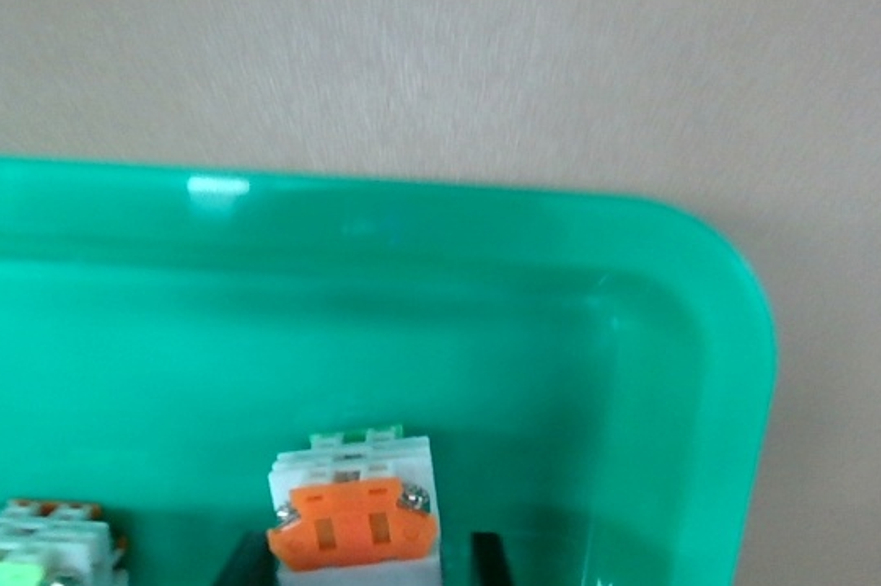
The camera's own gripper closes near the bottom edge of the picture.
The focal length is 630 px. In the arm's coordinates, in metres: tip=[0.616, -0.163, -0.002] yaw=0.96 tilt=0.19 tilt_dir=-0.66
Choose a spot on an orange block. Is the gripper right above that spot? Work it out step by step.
Orange block: at (354, 529)
Where the gripper would land: (370, 566)
Gap right in the picture: about -0.002 m
Gap up in the picture: about 0.024 m
Picture right, in the arm's axes = (cos(yaw), sin(yaw)) = (cos(0.96), sin(0.96)) = (0.574, 0.819)
Picture up, in the arm's axes = (-sin(yaw), cos(yaw)) = (-0.819, 0.574)
Move = gap right * picture right + gap up * picture up = -0.002 * (0.574, 0.819) + 0.024 * (-0.819, 0.574) = (-0.021, 0.012) m
Target = tip + move = (0.616, -0.163) + (-0.021, 0.012) = (0.595, -0.151) m
Distance to move = sqrt((-0.021)^2 + 0.012^2) = 0.024 m
Lined up (within 0.02 m)? 0.024 >= 0.02, so no
